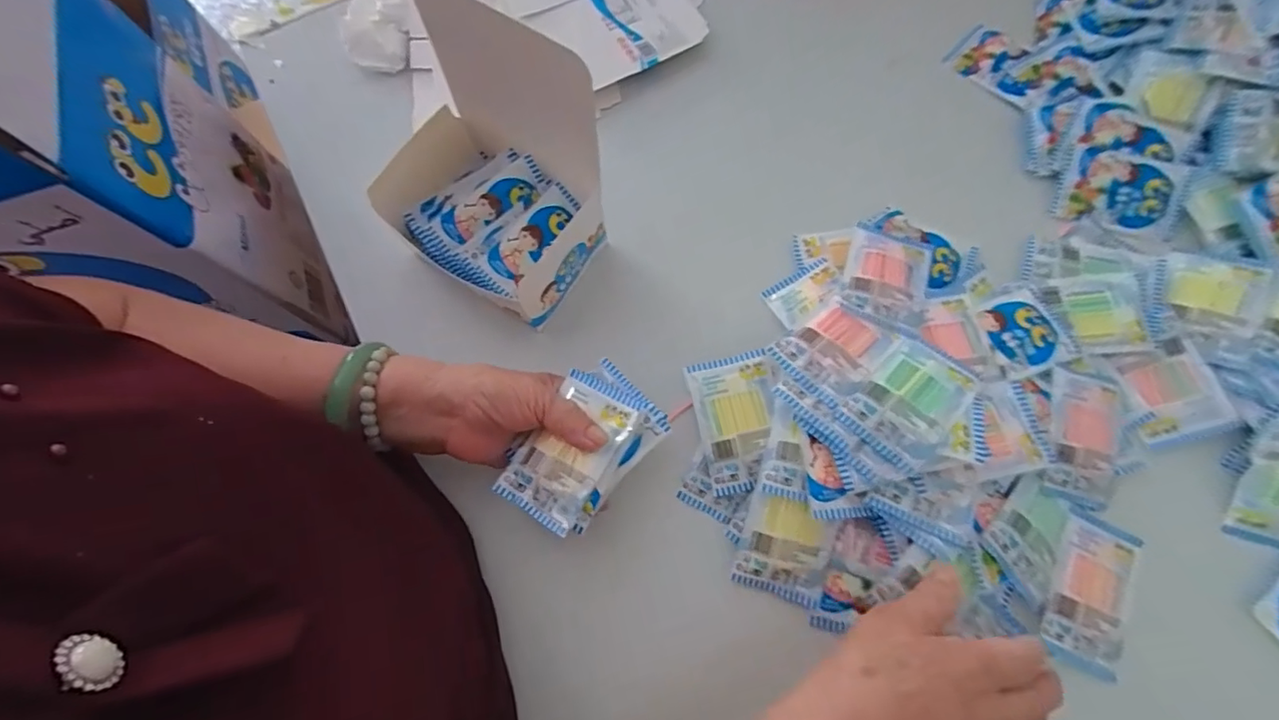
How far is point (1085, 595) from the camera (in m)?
0.385
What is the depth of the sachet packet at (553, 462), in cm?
38.2
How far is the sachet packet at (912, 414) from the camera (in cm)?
37.9
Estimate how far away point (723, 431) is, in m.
0.412
